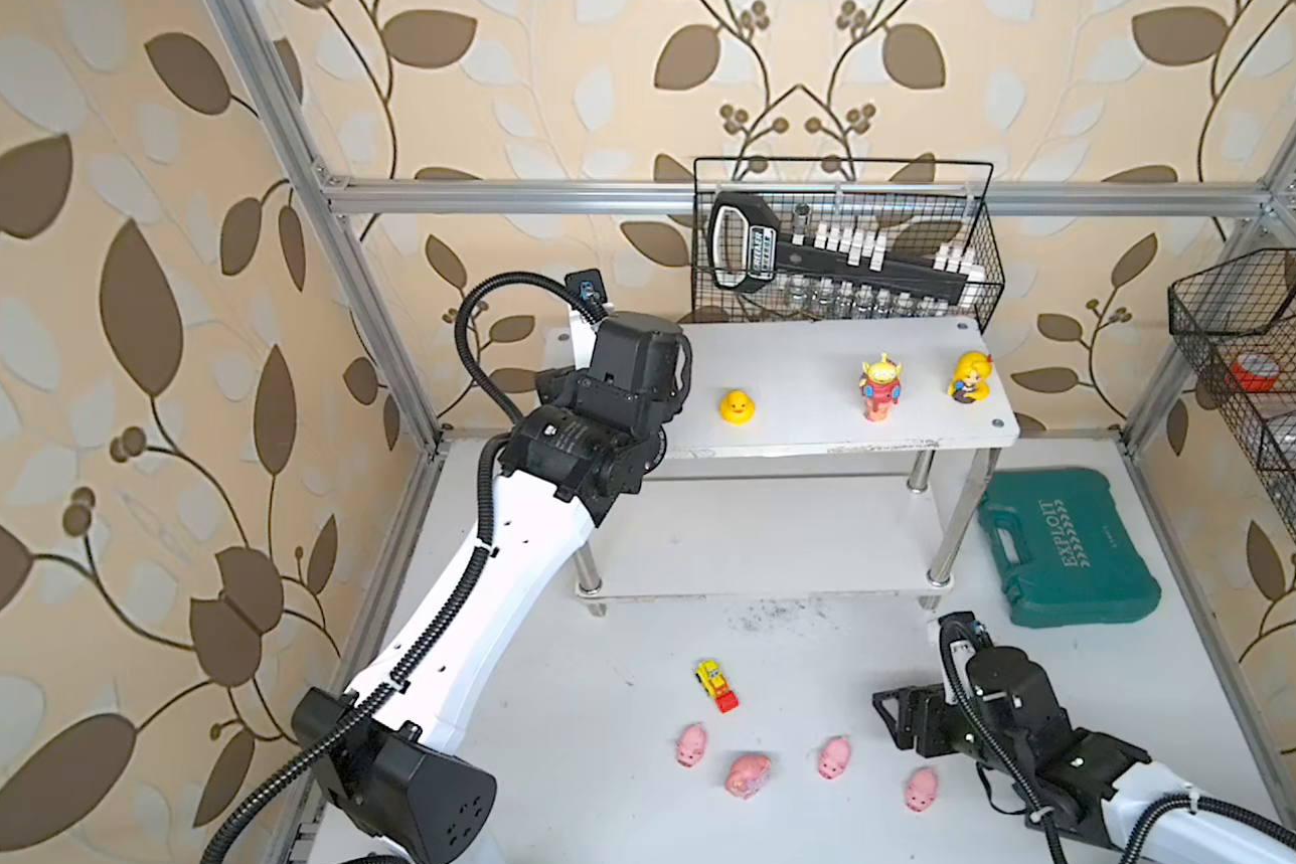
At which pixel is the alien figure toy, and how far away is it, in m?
(880, 389), 0.716 m
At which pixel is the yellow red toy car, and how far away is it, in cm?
(712, 675), 92.9 cm
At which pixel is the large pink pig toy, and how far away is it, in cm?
(744, 775), 82.4 cm
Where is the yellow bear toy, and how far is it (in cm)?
(967, 382), 76.1 cm
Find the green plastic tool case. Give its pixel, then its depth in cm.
(1060, 547), 101.1 cm
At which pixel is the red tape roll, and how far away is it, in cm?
(1256, 371), 81.5 cm
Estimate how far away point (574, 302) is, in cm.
61.0
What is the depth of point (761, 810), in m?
0.848
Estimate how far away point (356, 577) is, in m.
1.056
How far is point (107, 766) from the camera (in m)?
0.659
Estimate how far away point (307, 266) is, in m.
0.937
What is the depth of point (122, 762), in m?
0.661
